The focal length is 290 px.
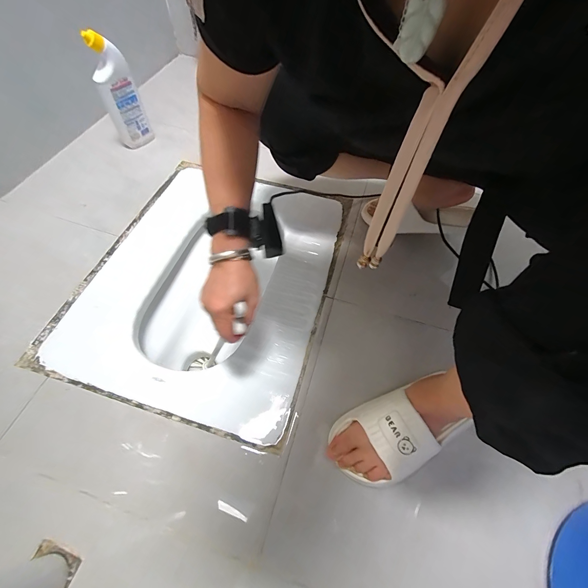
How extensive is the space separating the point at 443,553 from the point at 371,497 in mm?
104

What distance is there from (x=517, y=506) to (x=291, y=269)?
0.50 metres

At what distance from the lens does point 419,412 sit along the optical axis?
0.38m

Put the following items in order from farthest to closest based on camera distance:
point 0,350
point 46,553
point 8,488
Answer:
point 0,350, point 8,488, point 46,553

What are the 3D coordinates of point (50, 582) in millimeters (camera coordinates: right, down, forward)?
(-285, 337, 342)

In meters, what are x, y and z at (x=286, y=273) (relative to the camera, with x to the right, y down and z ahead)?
(-0.015, -0.040, 0.580)

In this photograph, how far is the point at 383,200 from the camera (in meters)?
0.23

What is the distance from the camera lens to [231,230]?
359 millimetres

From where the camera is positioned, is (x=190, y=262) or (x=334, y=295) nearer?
(x=334, y=295)

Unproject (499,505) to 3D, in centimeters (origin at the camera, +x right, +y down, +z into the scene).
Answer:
(28.3, 29.1, 40.4)

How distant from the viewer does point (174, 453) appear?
414mm

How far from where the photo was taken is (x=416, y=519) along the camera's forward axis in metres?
0.41

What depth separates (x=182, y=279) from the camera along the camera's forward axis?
66.7 cm

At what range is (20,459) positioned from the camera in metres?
0.41

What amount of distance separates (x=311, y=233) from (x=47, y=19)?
85.7 cm

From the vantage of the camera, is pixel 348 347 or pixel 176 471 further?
pixel 348 347

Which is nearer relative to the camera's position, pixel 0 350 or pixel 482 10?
pixel 482 10

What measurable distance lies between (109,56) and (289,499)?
0.89 metres

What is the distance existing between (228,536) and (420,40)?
1.683 feet

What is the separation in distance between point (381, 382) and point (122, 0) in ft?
3.98

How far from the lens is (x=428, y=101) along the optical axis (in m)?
0.17

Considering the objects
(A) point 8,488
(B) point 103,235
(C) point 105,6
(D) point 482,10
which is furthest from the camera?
(C) point 105,6

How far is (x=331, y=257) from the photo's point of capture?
61.0 cm
